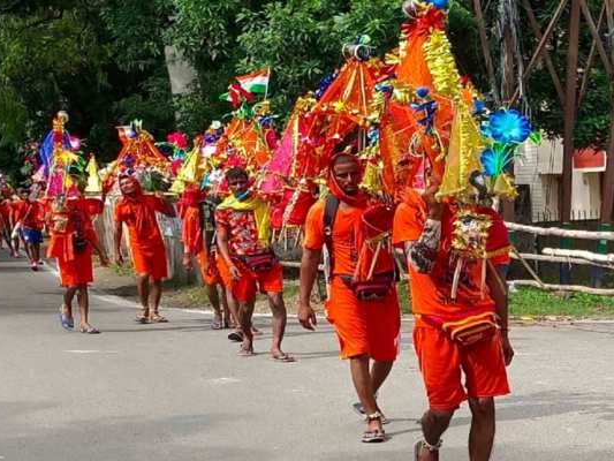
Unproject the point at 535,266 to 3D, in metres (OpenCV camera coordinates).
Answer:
(3.27, 0.52, 19.02)

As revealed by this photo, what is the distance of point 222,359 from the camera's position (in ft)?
38.6

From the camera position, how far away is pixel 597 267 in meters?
17.4

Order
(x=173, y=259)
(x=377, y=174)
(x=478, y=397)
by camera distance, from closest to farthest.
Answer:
(x=478, y=397) < (x=377, y=174) < (x=173, y=259)

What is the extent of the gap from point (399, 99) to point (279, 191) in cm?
318

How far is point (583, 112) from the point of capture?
2010 cm

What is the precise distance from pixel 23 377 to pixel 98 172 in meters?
5.45

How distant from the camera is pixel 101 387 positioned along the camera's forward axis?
10.2 m

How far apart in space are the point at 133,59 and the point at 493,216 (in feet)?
59.8

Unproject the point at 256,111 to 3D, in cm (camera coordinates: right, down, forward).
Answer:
(-53, -124, 1373)

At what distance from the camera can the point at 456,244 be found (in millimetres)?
6012

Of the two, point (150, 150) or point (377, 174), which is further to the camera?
point (150, 150)

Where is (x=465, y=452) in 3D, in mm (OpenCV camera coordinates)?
(889, 1241, 7415)

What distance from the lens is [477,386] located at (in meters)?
6.03

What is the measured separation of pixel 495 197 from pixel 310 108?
2.86 meters

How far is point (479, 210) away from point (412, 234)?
359 millimetres

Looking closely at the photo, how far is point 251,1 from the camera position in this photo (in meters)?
19.1

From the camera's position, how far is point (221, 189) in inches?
512

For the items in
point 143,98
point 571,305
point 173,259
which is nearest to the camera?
point 571,305

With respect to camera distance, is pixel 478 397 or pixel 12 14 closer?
pixel 478 397

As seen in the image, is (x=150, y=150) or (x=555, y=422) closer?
(x=555, y=422)

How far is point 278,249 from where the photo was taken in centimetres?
1940

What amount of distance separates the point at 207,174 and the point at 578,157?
1958cm
